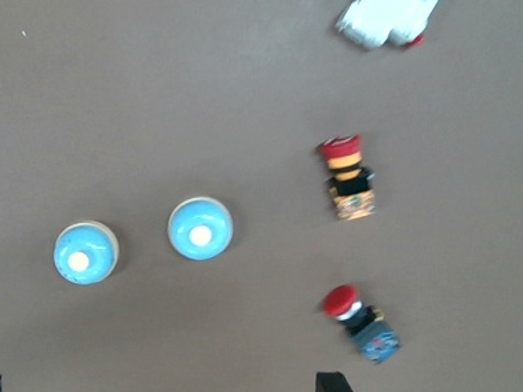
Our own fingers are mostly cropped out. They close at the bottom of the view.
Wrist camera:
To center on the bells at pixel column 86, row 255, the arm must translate left.
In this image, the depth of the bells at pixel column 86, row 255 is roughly 51.0 cm.
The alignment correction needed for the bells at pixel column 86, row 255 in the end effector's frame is 9.0 cm left and 4.2 cm down.
